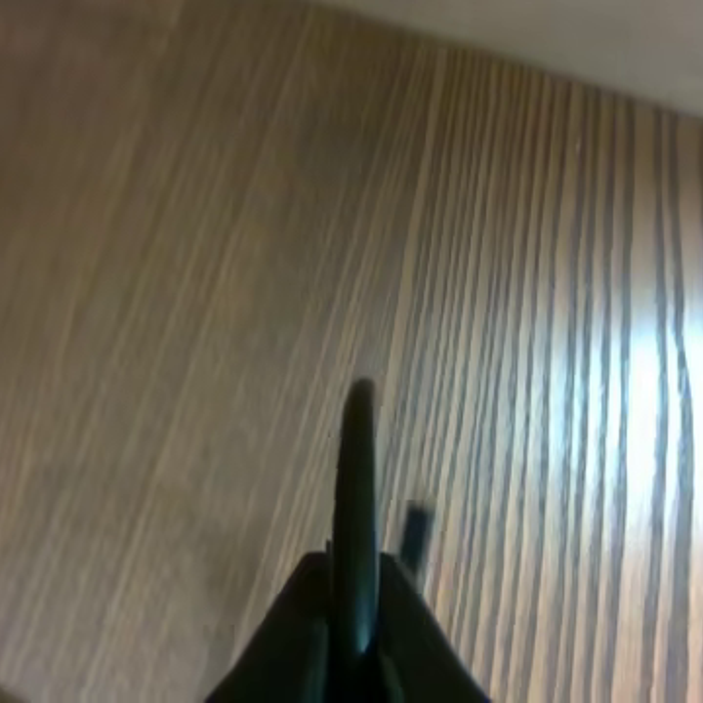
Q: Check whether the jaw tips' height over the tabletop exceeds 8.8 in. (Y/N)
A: N.
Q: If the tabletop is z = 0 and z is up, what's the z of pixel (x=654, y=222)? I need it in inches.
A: 0.0 in.
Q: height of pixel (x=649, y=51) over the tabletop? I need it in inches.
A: 1.0 in.
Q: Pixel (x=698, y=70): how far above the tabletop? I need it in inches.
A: 0.9 in.
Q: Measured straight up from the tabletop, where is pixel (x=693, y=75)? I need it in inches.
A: 0.8 in.
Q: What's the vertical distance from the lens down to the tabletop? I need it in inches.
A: 9.6 in.
